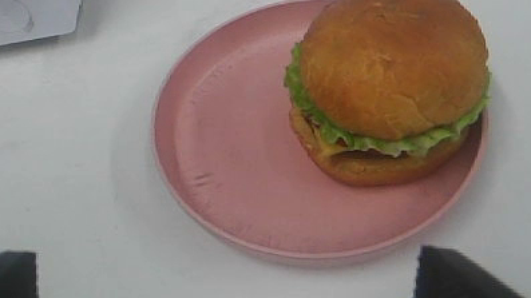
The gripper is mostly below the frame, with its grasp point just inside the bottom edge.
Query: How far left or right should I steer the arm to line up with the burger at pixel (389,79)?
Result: 9.1 centimetres to the right
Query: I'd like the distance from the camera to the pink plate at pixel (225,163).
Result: approximately 43.1 centimetres
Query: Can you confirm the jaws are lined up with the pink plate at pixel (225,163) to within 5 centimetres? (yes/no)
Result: no
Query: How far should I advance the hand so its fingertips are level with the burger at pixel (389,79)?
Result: approximately 23.2 centimetres
